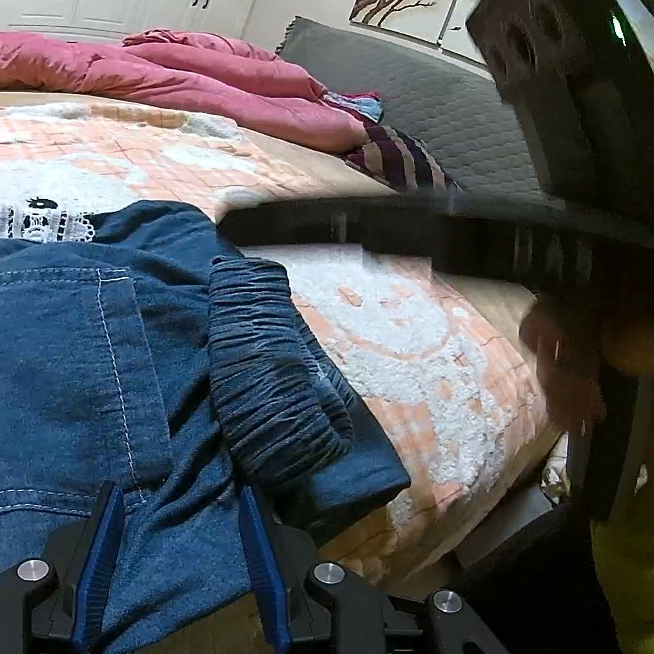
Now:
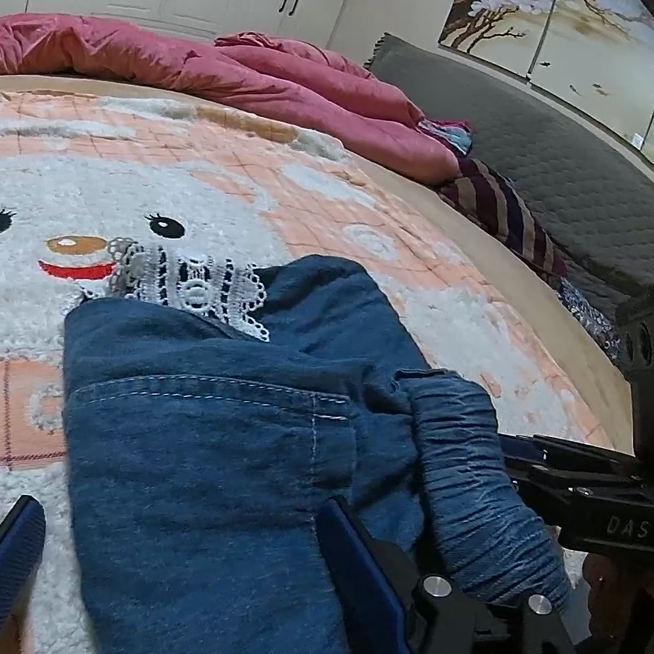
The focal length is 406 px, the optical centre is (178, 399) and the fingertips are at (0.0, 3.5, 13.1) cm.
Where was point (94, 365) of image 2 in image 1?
out of view
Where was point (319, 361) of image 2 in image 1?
[106, 250]
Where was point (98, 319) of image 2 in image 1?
out of view
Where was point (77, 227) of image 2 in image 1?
out of view
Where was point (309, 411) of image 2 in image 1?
[95, 279]
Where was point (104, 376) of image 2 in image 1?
out of view
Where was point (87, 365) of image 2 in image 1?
out of view
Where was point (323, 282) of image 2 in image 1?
[148, 220]
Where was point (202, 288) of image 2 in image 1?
[40, 231]
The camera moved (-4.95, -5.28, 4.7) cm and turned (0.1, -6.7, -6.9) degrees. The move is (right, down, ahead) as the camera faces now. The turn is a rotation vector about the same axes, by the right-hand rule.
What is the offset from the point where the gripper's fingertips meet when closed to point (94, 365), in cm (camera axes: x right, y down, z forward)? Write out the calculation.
Match in image 1: out of view, so can't triangulate
Estimated depth: about 11.8 cm
Right of the camera = (x - centre x) * depth / focal length = (94 - 178) * 11.8 / 406 = -2.4 cm
Down from the camera = (y - centre y) * depth / focal length = (365 - 399) * 11.8 / 406 = -1.0 cm
Offset = (right, down, depth) - fingertips = (-2.4, -1.0, 11.8) - (0.0, 3.5, 13.1) = (-2.4, -4.5, -1.3) cm
Between the fingers? no
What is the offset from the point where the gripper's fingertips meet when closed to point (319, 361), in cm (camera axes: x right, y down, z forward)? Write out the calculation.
Match in image 1: (106, 250)
Lens distortion: small
With the camera's turn undone = (106, 250) rotated by (-0.1, 6.7, 6.9) degrees = (172, 248)
Shift in x = 172 - 319 = -147 px
Pixels from centre = 172 - 178 = -6 px
Depth = (focal length * move right - pixels from centre * move ahead) / shift = (406 * (-4.95) - (-6) * 4.7) / (-147) = (-2009.7 - (-28.2)) / (-147) = -1981.5 / (-147) = 13.5 cm
Right of the camera: about 4.9 cm
Down from the camera: about -1.3 cm
Offset = (right, down, depth) - fingertips = (4.9, -1.3, 13.5) - (0.0, 3.5, 13.1) = (4.9, -4.8, 0.4) cm
Between the fingers? no
